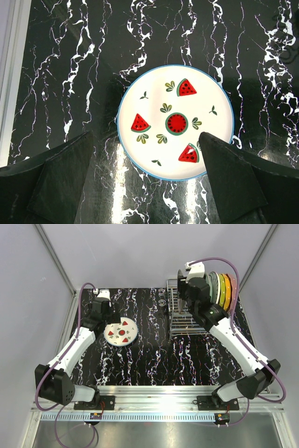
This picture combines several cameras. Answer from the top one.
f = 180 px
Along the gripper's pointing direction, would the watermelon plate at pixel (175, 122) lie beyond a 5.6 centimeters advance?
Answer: Yes
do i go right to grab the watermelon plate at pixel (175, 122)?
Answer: Yes
